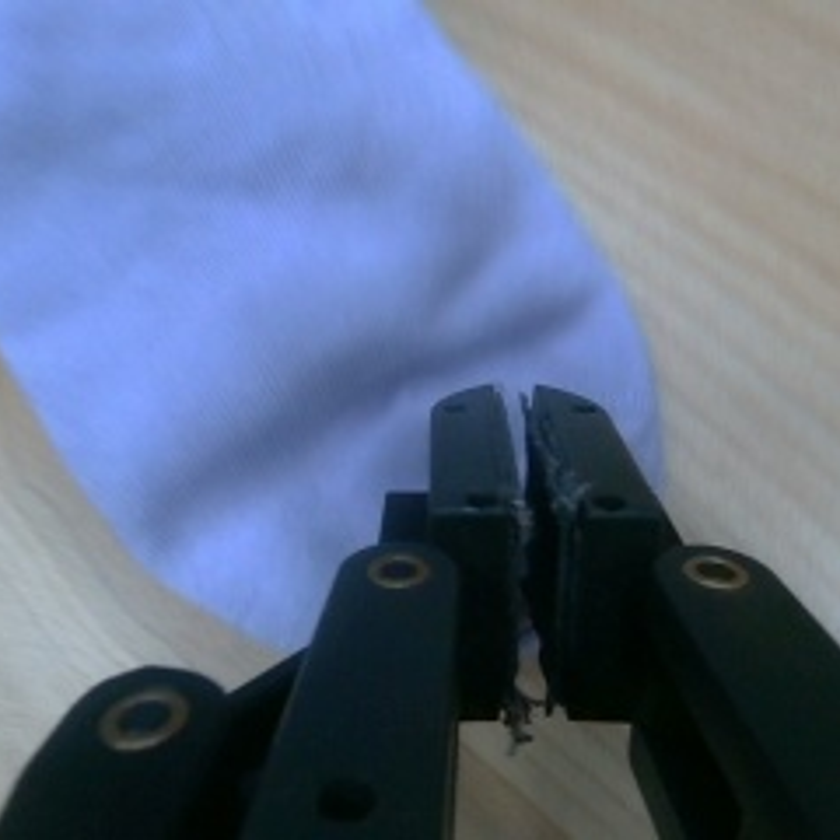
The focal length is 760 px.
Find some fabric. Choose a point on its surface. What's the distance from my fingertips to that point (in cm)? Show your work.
Where the fingertips would meet: at (496, 463), depth: about 11.2 cm
Fabric: at (229, 197), depth: about 12.5 cm
Forward = object depth - fingertip depth = 12.5 - 11.2 = 1.3 cm
Right of the fingertips: about -4.3 cm
Down from the fingertips: about -4.3 cm
Straight-line distance = sqrt(forward^2 + right^2 + down^2) = sqrt(1.3^2 + (-4.3)^2 + (-4.3)^2) = 6.2 cm
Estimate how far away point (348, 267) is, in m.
0.116
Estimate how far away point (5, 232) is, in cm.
13.3
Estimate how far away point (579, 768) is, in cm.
10.7
